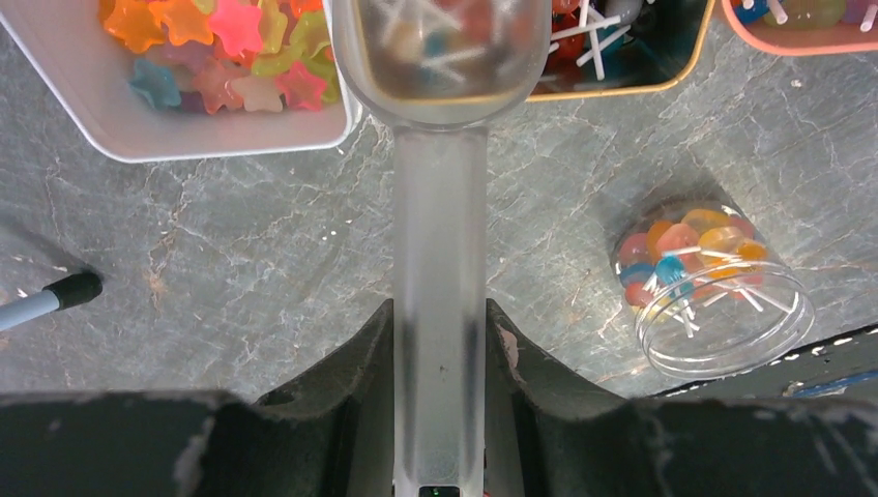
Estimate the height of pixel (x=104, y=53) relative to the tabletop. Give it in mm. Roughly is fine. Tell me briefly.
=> It's 32 mm up.
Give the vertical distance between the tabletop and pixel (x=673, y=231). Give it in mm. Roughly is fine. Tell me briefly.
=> It's 19 mm up.
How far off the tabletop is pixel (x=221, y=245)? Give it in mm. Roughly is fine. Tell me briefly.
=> Its height is 0 mm.
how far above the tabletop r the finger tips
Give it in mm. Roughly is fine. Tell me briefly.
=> The tips are 106 mm up.
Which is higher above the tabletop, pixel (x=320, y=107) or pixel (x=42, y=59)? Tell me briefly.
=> It's pixel (x=42, y=59).
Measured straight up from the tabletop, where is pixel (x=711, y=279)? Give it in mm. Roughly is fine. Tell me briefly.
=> Its height is 44 mm.
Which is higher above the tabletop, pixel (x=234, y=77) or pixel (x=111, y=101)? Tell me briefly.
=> Pixel (x=111, y=101) is higher.
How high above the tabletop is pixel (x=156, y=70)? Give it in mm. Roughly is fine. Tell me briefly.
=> It's 24 mm up.
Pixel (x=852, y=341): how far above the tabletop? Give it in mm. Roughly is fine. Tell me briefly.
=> Its height is 0 mm.
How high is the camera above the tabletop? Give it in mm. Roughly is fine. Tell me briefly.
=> The camera is at 205 mm.
